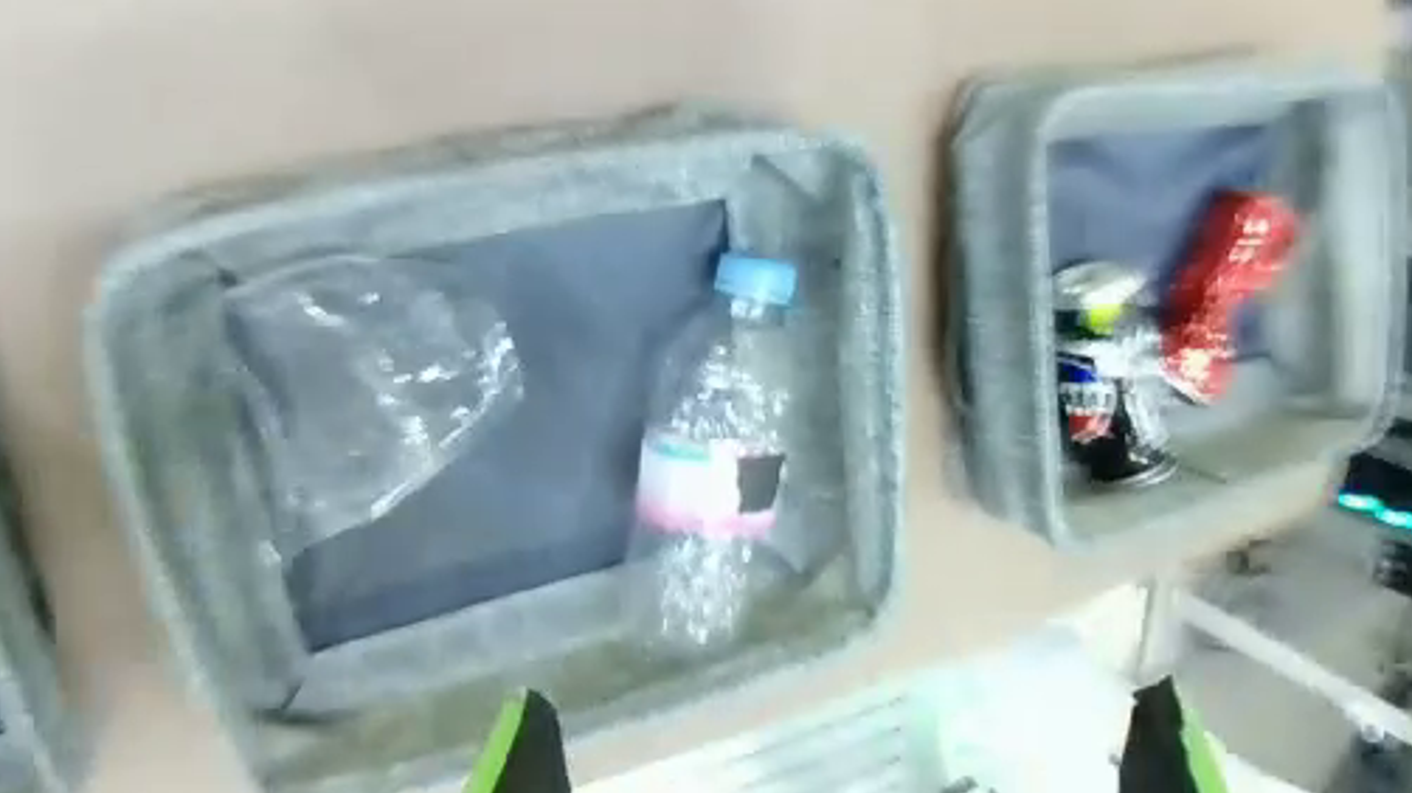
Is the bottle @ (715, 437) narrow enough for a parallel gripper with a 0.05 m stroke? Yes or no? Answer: no
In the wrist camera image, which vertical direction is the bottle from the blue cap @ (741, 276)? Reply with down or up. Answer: down
